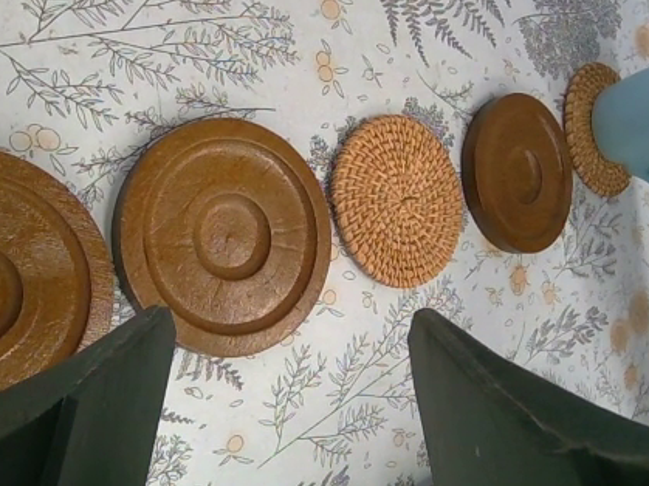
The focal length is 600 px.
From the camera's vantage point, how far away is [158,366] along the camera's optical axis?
0.450ft

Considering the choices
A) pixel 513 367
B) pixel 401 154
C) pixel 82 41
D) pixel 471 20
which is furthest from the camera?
pixel 471 20

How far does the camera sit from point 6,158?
0.711ft

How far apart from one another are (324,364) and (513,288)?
0.166 meters

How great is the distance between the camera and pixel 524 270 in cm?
42.4

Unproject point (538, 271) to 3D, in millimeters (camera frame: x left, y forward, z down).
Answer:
(-152, 434, 20)

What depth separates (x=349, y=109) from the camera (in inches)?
13.11

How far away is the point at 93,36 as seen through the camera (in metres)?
0.250

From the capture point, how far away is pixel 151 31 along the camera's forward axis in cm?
26.5

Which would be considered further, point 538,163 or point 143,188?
point 538,163

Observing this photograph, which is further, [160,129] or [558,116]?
[558,116]

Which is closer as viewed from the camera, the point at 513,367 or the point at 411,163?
the point at 513,367

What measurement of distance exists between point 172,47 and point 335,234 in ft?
0.407

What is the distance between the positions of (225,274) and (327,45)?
0.456 feet

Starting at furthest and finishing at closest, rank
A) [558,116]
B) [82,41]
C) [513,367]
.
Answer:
[558,116] → [82,41] → [513,367]

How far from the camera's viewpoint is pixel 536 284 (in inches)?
17.02

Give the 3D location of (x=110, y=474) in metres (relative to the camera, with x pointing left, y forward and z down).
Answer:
(0.037, 0.103, 0.040)

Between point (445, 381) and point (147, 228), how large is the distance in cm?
16.8

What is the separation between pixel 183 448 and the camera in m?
0.267

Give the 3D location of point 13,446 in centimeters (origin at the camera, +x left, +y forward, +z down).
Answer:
(3.6, 6.8, 2.4)

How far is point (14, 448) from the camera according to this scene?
6.9 cm

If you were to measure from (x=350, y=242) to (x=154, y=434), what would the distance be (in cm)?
20.1

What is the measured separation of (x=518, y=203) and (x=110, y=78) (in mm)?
273
